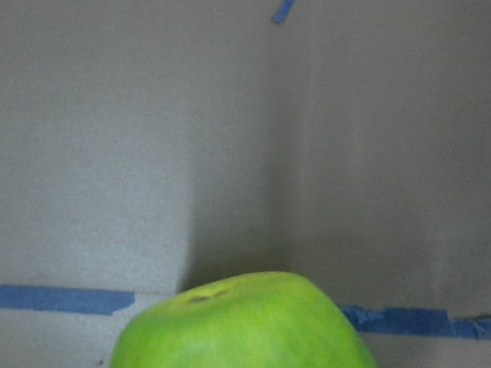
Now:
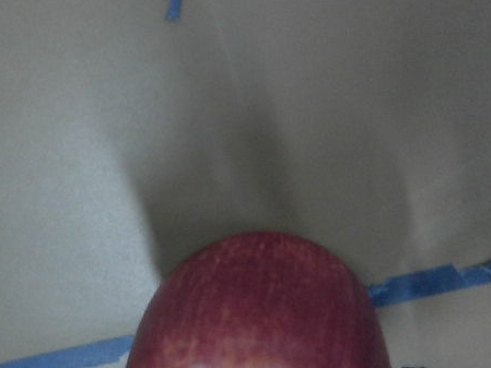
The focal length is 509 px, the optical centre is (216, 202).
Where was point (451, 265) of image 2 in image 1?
[444, 311]
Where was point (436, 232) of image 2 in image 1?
[440, 275]
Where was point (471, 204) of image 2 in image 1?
[477, 259]
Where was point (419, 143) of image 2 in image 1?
[448, 190]
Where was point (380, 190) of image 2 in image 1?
[402, 222]
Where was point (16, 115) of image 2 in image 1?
[113, 58]
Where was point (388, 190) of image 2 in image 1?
[410, 224]
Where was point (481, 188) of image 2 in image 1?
[489, 247]
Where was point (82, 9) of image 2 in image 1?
out of view
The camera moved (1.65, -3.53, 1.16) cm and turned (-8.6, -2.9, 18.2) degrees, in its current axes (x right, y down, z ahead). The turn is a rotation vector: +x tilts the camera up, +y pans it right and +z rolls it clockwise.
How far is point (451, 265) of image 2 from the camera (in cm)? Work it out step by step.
Same point in image 1: (444, 311)
Lens distortion: small
With the camera's turn undone = (444, 311) rotated by (8.6, 2.9, -18.2) degrees = (484, 155)
Disparity in y = 155 - 265 = -110 px
Pixels from centre = 155 - 202 = -47 px
Depth = (focal length · move down - pixels from centre · move ahead) / disparity = (509 · (-3.53) - (-47) · 1.16) / (-110) = (-1796.77 - (-54.52)) / (-110) = -1742.25 / (-110) = 15.8 cm
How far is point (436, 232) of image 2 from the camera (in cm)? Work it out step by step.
Same point in image 1: (440, 275)
Lens distortion: small
With the camera's turn undone = (440, 275) rotated by (8.6, 2.9, -18.2) degrees = (471, 121)
Disparity in y = 121 - 232 = -111 px
Pixels from centre = 121 - 202 = -81 px
Depth = (focal length · move down - pixels from centre · move ahead) / disparity = (509 · (-3.53) - (-81) · 1.16) / (-111) = (-1796.77 - (-93.96)) / (-111) = -1702.81 / (-111) = 15.3 cm
